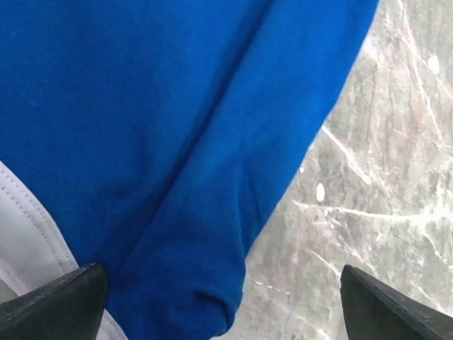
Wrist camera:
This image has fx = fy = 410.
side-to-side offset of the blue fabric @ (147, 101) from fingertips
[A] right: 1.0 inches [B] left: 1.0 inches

[B] left: 1.0 inches

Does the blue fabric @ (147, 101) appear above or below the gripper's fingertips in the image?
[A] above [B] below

[A] above

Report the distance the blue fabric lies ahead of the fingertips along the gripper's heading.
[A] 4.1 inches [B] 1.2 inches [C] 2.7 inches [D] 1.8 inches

[D] 1.8 inches

